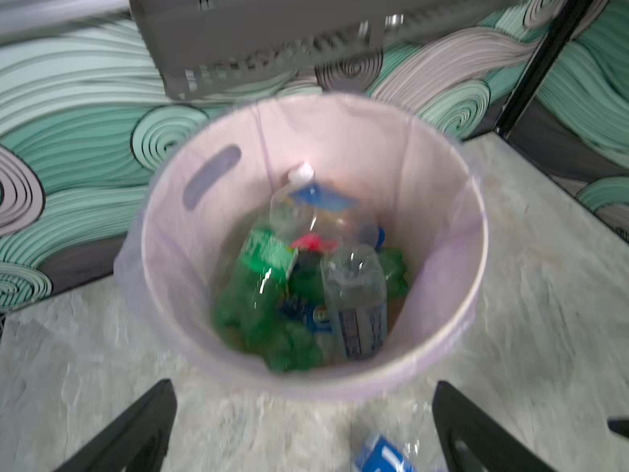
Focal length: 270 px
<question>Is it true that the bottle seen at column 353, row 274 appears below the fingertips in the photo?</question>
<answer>no</answer>
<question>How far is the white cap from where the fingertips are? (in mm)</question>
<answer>280</answer>
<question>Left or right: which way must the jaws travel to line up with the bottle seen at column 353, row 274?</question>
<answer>right</answer>
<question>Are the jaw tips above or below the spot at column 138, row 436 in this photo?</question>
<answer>above</answer>
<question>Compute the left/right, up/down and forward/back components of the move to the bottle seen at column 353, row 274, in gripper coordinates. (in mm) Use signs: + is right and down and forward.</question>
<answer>(46, 45, 135)</answer>
